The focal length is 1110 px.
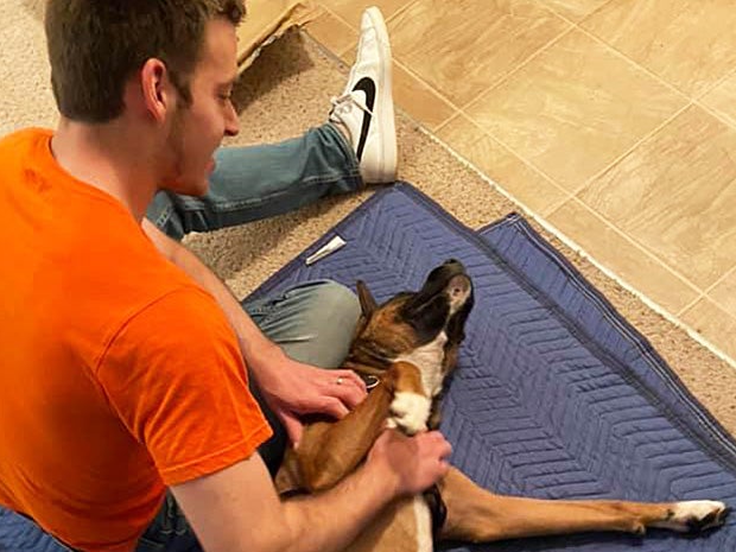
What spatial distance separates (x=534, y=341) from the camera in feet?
6.15

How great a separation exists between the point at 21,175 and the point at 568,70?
143 cm

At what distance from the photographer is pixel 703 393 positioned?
5.97 feet

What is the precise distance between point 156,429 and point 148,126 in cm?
29

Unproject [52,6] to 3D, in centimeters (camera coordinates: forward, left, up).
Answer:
(108, 31, 26)

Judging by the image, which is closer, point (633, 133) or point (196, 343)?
point (196, 343)

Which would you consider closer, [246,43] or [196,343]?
[196,343]

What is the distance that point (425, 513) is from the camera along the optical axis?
153cm

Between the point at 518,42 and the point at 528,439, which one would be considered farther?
the point at 518,42

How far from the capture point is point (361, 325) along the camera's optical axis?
1740mm

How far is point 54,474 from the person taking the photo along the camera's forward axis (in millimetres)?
1176

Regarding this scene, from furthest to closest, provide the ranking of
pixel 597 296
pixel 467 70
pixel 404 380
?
pixel 467 70, pixel 597 296, pixel 404 380

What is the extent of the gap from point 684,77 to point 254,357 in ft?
3.84

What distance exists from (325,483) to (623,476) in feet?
1.63

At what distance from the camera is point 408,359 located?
171cm

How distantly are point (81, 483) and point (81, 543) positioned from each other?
0.17 meters

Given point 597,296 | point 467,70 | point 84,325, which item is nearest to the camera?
point 84,325

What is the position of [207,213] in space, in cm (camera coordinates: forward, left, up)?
(194, 28, 11)

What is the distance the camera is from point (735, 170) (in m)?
2.09

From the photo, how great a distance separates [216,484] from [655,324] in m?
1.06

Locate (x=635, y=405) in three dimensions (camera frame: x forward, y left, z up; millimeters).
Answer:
(1782, -431, -208)

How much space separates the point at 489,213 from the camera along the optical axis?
82.3 inches

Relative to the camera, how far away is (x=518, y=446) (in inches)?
69.2
